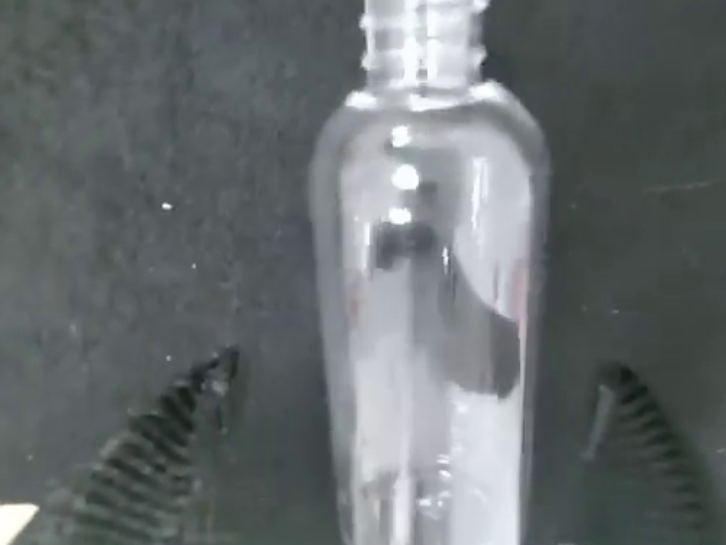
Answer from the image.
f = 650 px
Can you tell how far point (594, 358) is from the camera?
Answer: 5.9 inches
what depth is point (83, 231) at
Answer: 5.2 inches
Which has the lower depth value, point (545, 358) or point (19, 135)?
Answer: point (19, 135)
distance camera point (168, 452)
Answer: 4.1 inches
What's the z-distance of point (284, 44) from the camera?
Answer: 4.8 inches
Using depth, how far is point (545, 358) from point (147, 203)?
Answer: 3.6 inches
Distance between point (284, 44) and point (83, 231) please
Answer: 2.2 inches
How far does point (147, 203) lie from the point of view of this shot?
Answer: 5.1 inches
